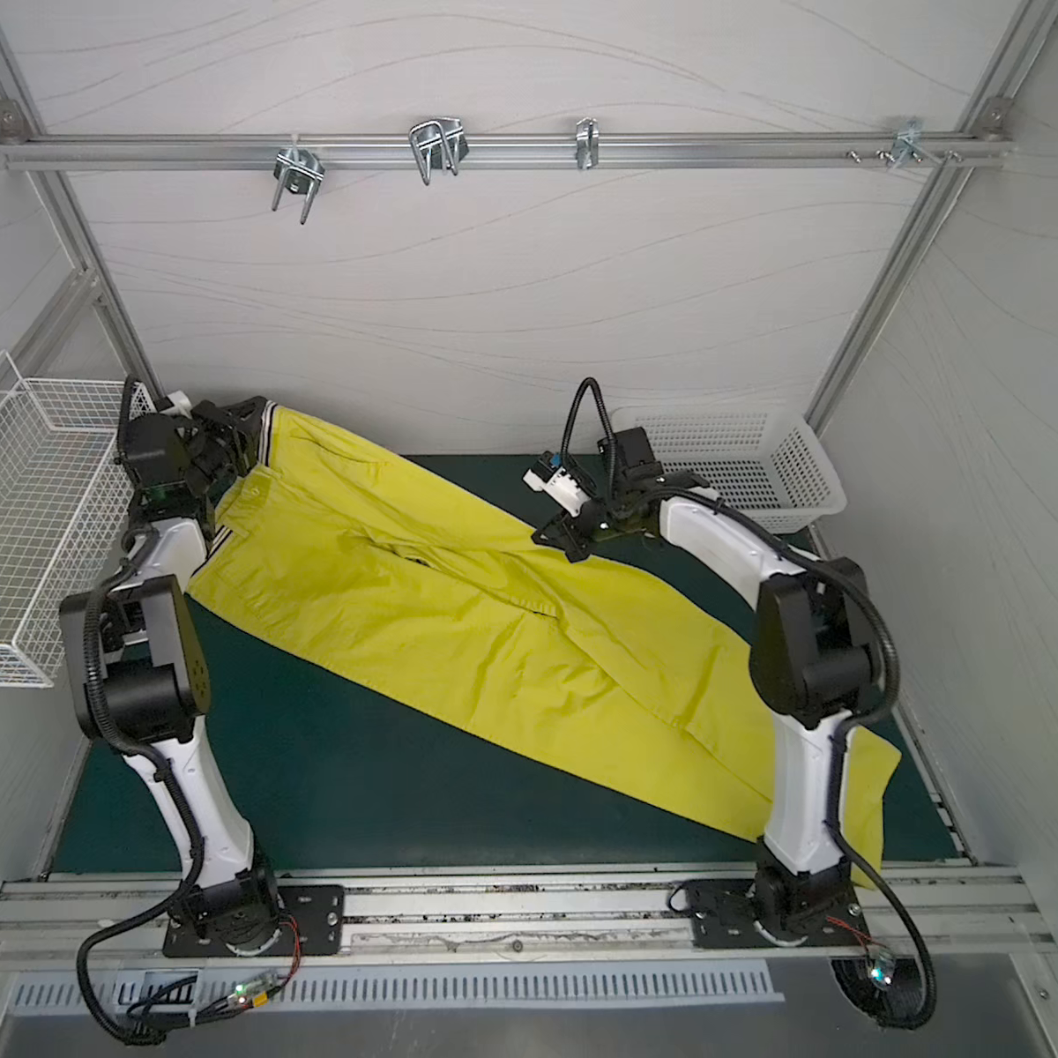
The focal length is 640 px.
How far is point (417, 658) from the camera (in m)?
0.967
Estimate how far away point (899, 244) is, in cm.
93.5
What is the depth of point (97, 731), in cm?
53.5
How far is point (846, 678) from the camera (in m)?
0.562
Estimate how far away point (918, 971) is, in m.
0.721
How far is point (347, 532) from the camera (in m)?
1.088
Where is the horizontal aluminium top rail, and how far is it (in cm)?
(855, 144), 79.6 cm
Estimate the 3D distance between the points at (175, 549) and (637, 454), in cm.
54.4
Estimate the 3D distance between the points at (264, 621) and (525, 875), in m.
0.522
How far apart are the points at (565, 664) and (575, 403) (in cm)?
38.8
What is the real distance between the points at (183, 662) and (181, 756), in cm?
9.0
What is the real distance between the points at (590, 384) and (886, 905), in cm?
68.1
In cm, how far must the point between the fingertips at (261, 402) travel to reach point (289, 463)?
9.4
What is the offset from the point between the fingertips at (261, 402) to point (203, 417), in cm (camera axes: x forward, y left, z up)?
-9.3, 4.4, -3.6
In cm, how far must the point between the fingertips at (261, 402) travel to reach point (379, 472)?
19.2
